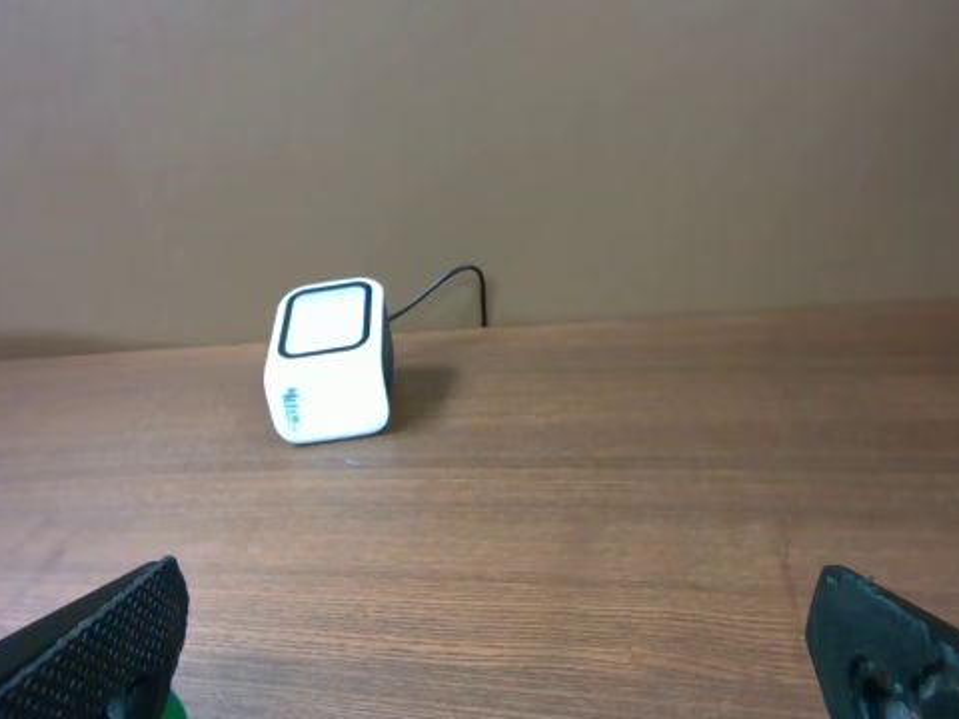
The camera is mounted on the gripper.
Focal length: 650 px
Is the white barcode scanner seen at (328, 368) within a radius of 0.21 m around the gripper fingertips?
No
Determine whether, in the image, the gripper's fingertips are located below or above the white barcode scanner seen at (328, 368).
Below
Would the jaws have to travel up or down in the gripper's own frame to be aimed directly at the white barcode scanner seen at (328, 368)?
Down
